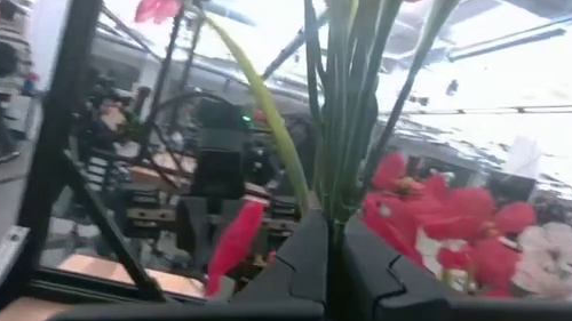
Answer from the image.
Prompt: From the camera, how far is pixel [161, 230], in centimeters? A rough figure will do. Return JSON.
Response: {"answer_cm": 38}

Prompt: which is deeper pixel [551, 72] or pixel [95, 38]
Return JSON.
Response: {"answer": "pixel [551, 72]"}

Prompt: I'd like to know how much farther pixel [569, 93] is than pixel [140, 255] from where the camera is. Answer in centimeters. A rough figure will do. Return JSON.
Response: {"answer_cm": 306}

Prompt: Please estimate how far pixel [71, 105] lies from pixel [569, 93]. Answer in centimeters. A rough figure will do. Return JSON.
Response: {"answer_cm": 448}

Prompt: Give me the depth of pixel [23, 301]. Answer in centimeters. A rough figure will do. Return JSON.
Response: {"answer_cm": 55}

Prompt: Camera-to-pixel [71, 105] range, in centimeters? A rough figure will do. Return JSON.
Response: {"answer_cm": 55}

